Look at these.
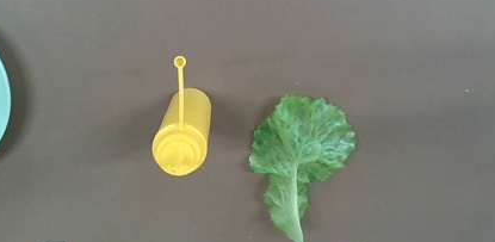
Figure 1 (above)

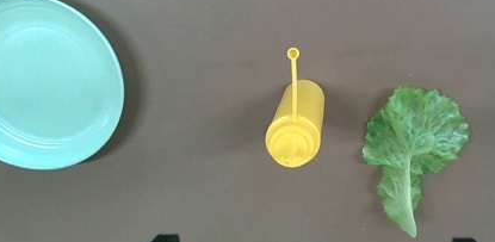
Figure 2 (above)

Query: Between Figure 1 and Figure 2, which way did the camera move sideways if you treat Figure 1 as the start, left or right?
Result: Left
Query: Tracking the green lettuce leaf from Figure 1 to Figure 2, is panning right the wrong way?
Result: No
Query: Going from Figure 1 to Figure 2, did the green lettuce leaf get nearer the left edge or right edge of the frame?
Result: Right edge
